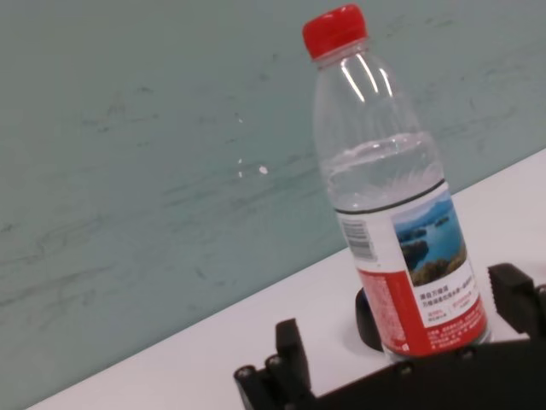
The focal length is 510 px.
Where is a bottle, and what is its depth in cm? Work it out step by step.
Location: (381, 171)
Edge pixels: (329, 198), (441, 165)
Apparent span = √((441 - 329)² + (198 - 165)²) = 117 px
Physical span ≈ 6.1 cm
Depth = focal length × physical span / apparent span = 510 × 6.1 / 117 = 26.6 cm
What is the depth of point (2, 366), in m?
0.477
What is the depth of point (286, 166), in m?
0.572
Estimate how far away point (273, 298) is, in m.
0.539
